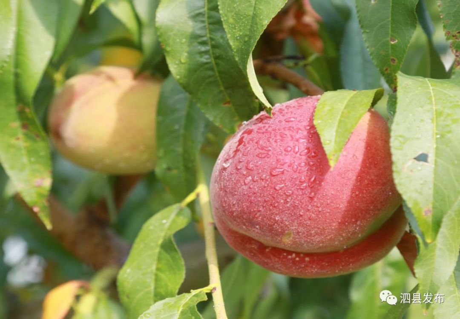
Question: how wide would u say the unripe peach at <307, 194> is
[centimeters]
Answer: 8.0 centimeters

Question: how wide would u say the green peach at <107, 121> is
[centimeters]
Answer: 6.1 centimeters

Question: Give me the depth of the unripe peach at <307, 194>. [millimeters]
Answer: 340 millimeters

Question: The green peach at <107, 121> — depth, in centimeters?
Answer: 47.7 centimeters

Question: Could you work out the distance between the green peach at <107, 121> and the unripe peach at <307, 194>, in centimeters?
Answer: 17.3 centimeters

